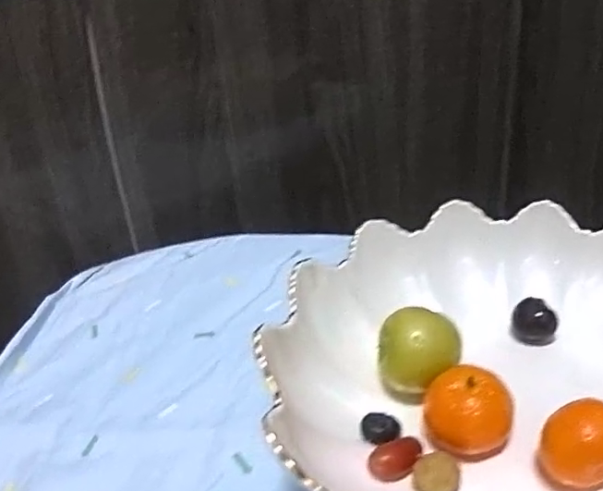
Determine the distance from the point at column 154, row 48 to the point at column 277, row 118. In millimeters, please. 142
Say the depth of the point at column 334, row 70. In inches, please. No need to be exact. 22
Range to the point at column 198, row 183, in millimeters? 556
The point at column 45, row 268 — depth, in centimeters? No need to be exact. 53
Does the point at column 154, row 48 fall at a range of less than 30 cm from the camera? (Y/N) N
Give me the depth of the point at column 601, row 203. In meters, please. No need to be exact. 0.53
